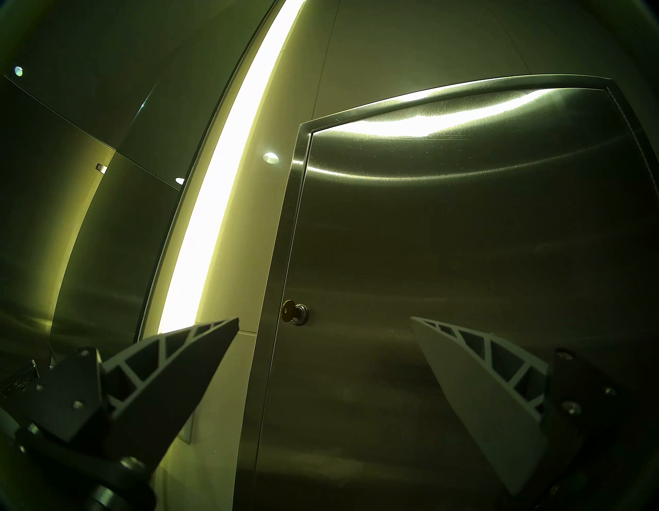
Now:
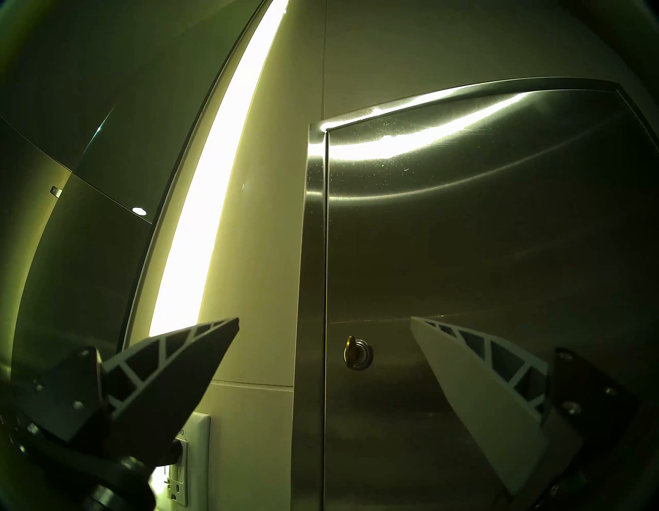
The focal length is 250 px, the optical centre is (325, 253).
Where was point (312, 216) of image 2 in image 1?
[289, 207]
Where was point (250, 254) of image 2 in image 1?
[244, 233]
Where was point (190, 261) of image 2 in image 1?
[202, 236]
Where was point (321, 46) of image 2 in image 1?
[328, 40]
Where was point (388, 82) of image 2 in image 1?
[373, 83]
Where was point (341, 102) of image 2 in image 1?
[331, 102]
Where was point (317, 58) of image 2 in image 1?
[322, 53]
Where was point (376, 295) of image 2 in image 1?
[319, 273]
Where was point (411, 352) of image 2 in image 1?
[334, 317]
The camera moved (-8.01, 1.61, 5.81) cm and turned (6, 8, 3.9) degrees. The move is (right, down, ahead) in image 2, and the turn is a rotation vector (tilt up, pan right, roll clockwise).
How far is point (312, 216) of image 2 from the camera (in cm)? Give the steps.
Same point in image 1: (289, 207)
Lens distortion: small
Without the rotation = (289, 207) rotated by (-6, -8, -3.9) degrees = (251, 236)
Parallax in x = 251 − 312 = -61 px
Pixels from centre = 251 − 325 = -74 px
Depth = (focal length × move right − pixels from centre × move ahead) ÷ parallax = (250 × (-8.01) − (-74) × 5.81) ÷ (-61) = (-2002.5 − (-429.94)) ÷ (-61) = -1572.56 ÷ (-61) = 25.8 cm
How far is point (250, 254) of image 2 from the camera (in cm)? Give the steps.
Same point in image 1: (244, 233)
Lens distortion: small
Without the rotation = (244, 233) rotated by (-6, -8, -3.9) degrees = (203, 266)
Parallax in x = 203 − 250 = -47 px
Pixels from centre = 203 − 325 = -122 px
Depth = (focal length × move right − pixels from centre × move ahead) ÷ parallax = (250 × (-8.01) − (-122) × 5.81) ÷ (-47) = (-2002.5 − (-708.82)) ÷ (-47) = -1293.68 ÷ (-47) = 27.5 cm
